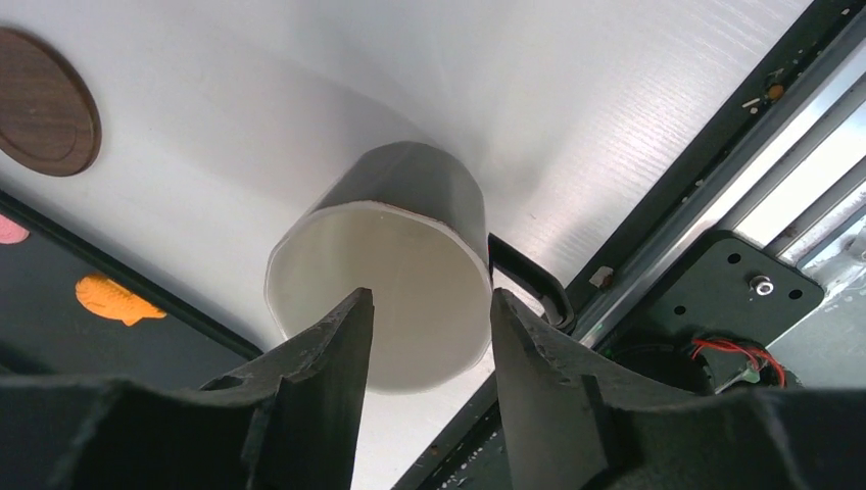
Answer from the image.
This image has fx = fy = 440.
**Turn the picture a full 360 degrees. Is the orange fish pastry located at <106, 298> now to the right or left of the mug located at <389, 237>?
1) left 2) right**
1

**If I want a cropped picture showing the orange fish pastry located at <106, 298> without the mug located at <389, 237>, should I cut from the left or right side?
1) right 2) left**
1

